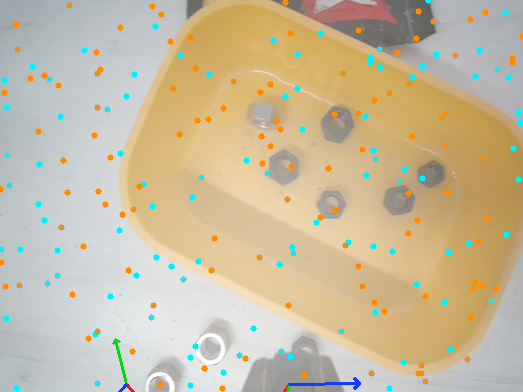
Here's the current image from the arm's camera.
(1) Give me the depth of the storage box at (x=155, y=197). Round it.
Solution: 22 cm or so.
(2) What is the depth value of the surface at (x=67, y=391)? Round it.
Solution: About 25 cm.
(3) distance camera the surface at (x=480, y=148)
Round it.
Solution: Roughly 19 cm.
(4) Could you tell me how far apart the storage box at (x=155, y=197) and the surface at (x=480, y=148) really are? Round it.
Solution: About 23 cm apart.
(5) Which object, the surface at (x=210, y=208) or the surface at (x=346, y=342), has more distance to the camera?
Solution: It would be the surface at (x=210, y=208).
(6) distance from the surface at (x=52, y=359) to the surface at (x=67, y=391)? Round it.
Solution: That's roughly 3 cm.
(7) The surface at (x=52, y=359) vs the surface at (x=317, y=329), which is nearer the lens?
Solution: The nearer one is the surface at (x=317, y=329).
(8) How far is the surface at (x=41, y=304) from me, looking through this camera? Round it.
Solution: Maybe 26 cm.
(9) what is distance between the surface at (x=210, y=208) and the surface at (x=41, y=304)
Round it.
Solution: It comes to 16 cm.
